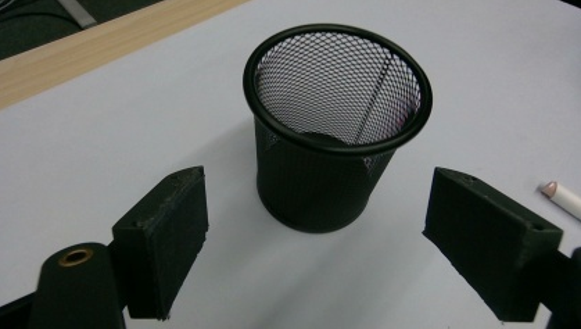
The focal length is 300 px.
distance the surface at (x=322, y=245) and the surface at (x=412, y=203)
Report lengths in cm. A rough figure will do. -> 8
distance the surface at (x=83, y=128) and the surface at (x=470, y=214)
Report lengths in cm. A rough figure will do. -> 28
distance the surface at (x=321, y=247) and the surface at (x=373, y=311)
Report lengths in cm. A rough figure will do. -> 5
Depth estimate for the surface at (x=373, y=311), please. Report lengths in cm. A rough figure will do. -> 18
